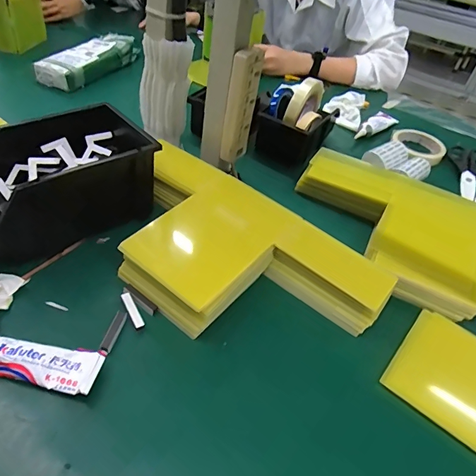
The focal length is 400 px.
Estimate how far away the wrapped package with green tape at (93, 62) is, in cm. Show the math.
Opposite edges: (36, 81), (134, 41)
Actual size ~ 26.2 cm
Apparent size = sqrt((134 - 36)**2 + (81 - 41)**2) = 106 px
Distance = focal length * actual size / apparent size = 400 * 26.2 / 106 = 98.9 cm
